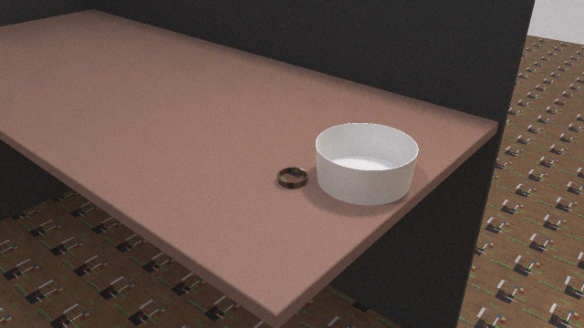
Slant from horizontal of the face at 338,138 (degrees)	86
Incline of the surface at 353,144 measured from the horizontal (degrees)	86
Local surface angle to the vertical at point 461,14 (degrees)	0
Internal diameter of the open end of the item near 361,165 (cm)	18.4
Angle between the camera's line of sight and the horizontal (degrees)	30
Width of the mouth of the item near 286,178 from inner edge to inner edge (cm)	5.1
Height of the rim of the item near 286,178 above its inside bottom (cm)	1.1
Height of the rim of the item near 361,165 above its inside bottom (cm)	7.2
